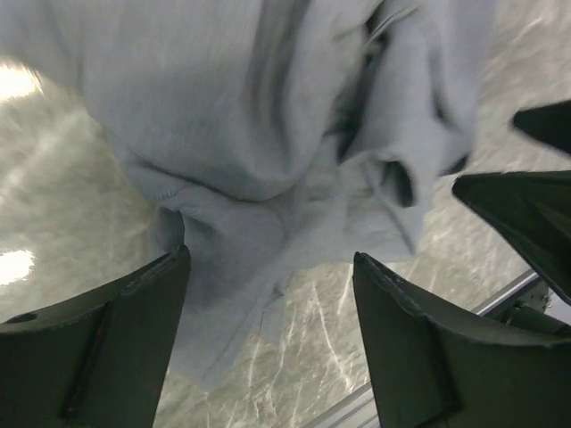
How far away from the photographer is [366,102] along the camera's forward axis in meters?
0.211

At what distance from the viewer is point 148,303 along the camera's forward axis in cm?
10.3

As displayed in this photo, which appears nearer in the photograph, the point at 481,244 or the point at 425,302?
the point at 425,302

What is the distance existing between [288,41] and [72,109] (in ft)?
0.381

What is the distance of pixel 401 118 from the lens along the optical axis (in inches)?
7.69

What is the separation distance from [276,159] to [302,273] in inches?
5.68

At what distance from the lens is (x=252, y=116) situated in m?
0.151

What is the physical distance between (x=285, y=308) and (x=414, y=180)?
0.145 meters

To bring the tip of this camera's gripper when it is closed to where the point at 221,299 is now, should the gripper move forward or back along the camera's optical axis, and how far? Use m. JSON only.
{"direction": "forward", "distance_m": 0.028}

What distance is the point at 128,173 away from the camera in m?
0.164

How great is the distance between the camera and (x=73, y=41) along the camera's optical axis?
0.172 m

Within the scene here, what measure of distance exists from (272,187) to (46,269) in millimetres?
136

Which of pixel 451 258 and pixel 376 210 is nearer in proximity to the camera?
pixel 376 210

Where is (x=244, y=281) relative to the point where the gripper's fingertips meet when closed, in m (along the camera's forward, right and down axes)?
(0.027, -0.014, 0.015)

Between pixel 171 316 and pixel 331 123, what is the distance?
0.165 meters

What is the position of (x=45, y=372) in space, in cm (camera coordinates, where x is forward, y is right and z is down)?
(6.0, -4.1, 2.7)

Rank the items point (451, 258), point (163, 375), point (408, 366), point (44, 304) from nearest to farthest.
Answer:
point (408, 366) → point (163, 375) → point (44, 304) → point (451, 258)

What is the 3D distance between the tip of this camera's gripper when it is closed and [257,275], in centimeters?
3.3

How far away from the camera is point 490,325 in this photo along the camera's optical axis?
7.6 centimetres

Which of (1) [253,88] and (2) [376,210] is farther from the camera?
(2) [376,210]

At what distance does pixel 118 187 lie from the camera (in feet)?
0.654

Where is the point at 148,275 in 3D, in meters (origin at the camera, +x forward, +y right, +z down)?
(0.109, -0.043, 0.018)

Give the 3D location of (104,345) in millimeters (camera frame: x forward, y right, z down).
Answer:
(79, -41, 30)

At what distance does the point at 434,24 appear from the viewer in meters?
0.188

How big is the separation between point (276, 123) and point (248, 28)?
4.1 centimetres

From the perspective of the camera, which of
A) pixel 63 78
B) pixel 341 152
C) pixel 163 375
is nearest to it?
pixel 163 375

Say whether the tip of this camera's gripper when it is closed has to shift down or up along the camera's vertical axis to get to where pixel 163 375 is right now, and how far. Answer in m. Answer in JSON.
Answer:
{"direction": "down", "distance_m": 0.036}
